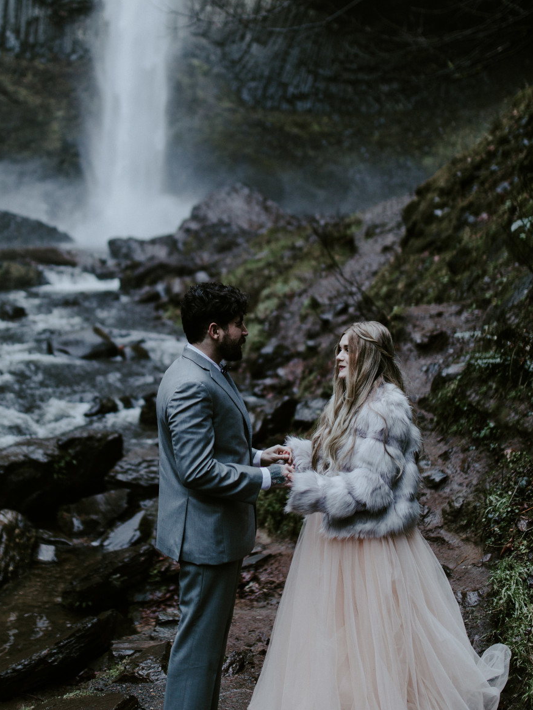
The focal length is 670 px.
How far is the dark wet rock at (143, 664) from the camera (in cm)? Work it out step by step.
Opposite edges: (114, 680), (171, 642)
Real size ~ 39.3 cm
Size in the image = sqrt((171 - 114)**2 + (680 - 642)**2) = 69 px
Distance = focal length * real size / size in the image = 670 * 39.3 / 69 = 381.6 cm
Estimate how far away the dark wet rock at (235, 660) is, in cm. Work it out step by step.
Opposite edges: (221, 672), (252, 654)
Real size ~ 20.0 cm
Size in the image = sqrt((252 - 221)**2 + (672 - 654)**2) = 36 px
Distance = focal length * real size / size in the image = 670 * 20.0 / 36 = 372.2 cm
